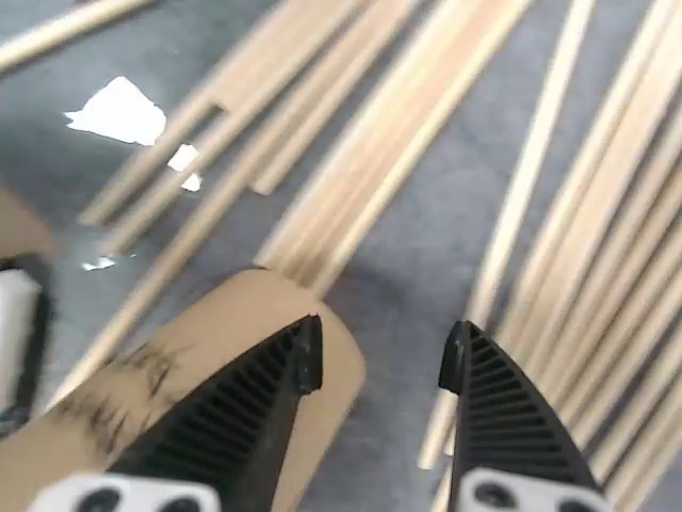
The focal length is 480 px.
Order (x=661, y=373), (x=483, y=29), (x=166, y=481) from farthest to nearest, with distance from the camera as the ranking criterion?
(x=661, y=373) → (x=483, y=29) → (x=166, y=481)

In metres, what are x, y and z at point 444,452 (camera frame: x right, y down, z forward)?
(0.034, 0.072, 0.178)

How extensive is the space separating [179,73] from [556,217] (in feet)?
0.425

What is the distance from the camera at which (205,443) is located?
8.7 cm

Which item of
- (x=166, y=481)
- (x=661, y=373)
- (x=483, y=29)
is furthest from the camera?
(x=661, y=373)

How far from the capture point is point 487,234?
16.1 cm

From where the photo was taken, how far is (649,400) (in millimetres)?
171

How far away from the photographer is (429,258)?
6.43 inches

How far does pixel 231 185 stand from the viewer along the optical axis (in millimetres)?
159

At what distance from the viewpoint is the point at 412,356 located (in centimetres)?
17.1

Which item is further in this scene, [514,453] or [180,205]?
[180,205]

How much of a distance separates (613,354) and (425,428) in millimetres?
70

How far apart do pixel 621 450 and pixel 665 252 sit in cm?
7.4

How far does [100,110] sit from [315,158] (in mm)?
71

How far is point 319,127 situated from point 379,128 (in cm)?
2.0

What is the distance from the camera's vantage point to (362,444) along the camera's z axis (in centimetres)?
17.8

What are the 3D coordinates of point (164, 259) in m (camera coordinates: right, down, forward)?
(-0.064, 0.001, 0.165)

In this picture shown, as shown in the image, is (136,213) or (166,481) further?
(136,213)

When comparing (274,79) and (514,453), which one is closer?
(514,453)

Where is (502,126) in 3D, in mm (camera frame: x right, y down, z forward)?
(48, -42, 155)

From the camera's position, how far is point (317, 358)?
0.125 metres

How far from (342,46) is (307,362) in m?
0.097

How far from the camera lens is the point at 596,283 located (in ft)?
0.535
